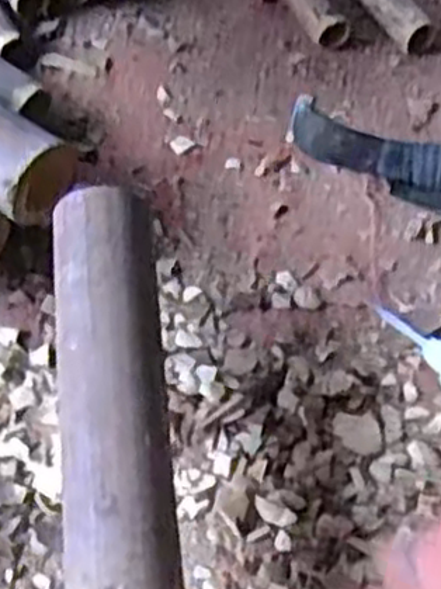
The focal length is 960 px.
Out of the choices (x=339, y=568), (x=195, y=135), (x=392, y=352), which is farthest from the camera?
(x=195, y=135)

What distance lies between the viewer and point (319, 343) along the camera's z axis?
580mm

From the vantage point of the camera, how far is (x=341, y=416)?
1.814 ft

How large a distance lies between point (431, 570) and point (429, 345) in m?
0.203

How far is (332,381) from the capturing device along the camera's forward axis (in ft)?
1.807

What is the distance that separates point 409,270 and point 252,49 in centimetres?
21.9

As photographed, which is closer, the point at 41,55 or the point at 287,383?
the point at 287,383

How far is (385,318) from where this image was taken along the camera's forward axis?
586mm

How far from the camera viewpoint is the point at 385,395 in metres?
0.563

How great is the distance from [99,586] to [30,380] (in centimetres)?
17.8

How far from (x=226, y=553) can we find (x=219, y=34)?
0.391 m

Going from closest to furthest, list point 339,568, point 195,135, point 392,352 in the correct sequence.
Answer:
point 339,568, point 392,352, point 195,135

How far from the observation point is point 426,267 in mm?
610

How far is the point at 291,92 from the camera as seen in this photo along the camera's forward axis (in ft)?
2.266

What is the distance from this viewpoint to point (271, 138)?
0.663m

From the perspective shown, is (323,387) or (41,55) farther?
(41,55)

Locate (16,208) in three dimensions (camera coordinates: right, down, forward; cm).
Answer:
(-11.5, -4.9, 54.3)

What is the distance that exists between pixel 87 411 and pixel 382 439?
0.189 metres

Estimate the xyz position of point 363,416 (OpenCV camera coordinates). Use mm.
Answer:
(81, 69, 554)

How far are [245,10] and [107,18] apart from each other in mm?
108

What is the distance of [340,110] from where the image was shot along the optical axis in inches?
27.10

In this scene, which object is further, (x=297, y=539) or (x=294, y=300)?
(x=294, y=300)

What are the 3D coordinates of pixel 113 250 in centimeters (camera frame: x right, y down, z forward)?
(-5.3, -2.2, 47.6)
